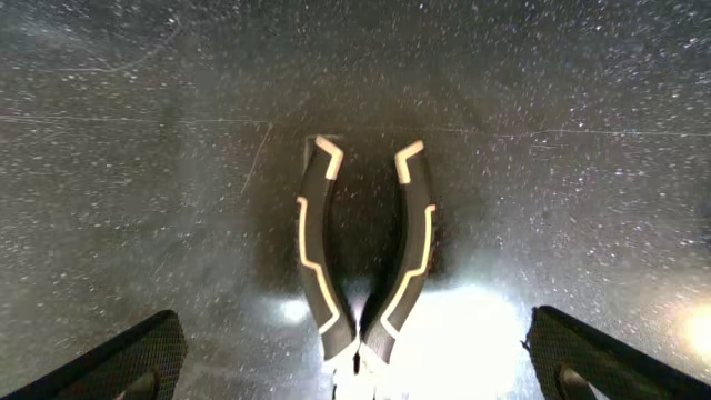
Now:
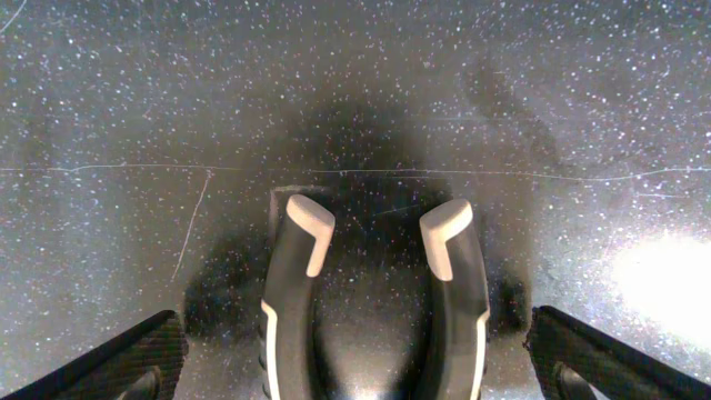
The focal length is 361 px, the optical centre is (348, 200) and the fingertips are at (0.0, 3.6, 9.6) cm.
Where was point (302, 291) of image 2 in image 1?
[323, 189]
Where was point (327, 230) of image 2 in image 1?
[339, 152]
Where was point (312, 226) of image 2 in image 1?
[330, 149]
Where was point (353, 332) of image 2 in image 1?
[353, 231]
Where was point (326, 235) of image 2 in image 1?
[338, 154]
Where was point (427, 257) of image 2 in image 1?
[397, 173]
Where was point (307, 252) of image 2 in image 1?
[326, 163]
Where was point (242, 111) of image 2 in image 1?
[292, 90]
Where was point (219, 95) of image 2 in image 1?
[279, 81]
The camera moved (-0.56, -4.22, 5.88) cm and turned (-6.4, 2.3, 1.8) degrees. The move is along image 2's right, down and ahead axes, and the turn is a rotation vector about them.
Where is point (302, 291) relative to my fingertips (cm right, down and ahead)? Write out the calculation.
Same point in image 1: (323, 189)
Lens distortion: small
Without the rotation = (323, 189) rotated by (6.4, -2.3, -1.8) degrees = (307, 149)
Shift in y = 149 − 291 = -142 px
Pixels from centre = 149 − 200 = -51 px
Depth = (focal length × move down − pixels from centre × move ahead) / shift = (361 × (-4.22) − (-51) × 5.88) / (-142) = (-1523.42 − (-299.88)) / (-142) = -1223.54 / (-142) = 8.6 cm
Right of the camera = (x − centre x) × depth / focal length = (302 − 348) × 8.6 / 361 = -1.1 cm
Down from the camera = (y − centre y) × depth / focal length = (291 − 200) × 8.6 / 361 = 2.2 cm
Offset = (right, down, depth) − fingertips = (-1.1, 2.2, 8.6) − (0.0, 3.6, 9.6) = (-1.1, -1.4, -1.0) cm
If I closed now, would that point be between the fingertips? maybe
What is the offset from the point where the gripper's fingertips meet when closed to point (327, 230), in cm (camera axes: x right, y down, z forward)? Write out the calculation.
Same point in image 1: (339, 152)
Lens distortion: small
Without the rotation = (339, 152) rotated by (6.4, -2.3, -1.8) degrees = (322, 111)
Shift in y = 111 − 230 = -119 px
Pixels from centre = 111 − 200 = -89 px
Depth = (focal length × move down − pixels from centre × move ahead) / shift = (361 × (-4.22) − (-89) × 5.88) / (-119) = (-1523.42 − (-523.32)) / (-119) = -1000.1 / (-119) = 8.4 cm
Right of the camera = (x − centre x) × depth / focal length = (327 − 348) × 8.4 / 361 = -0.5 cm
Down from the camera = (y − centre y) × depth / focal length = (230 − 200) × 8.4 / 361 = 0.7 cm
Offset = (right, down, depth) − fingertips = (-0.5, 0.7, 8.4) − (0.0, 3.6, 9.6) = (-0.5, -2.9, -1.2) cm
If I closed now, would that point be between the fingertips? no
